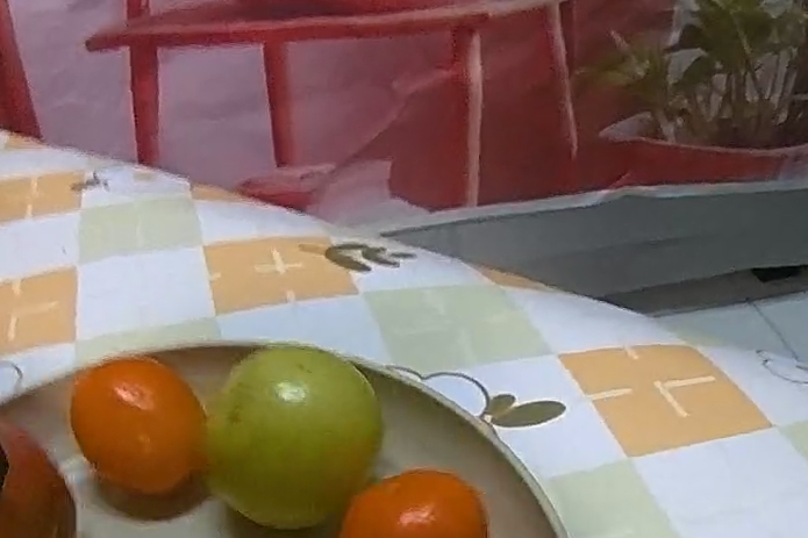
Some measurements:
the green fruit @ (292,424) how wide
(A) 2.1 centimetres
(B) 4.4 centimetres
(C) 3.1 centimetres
(B) 4.4 centimetres
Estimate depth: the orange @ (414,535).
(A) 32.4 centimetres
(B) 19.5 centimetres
(B) 19.5 centimetres
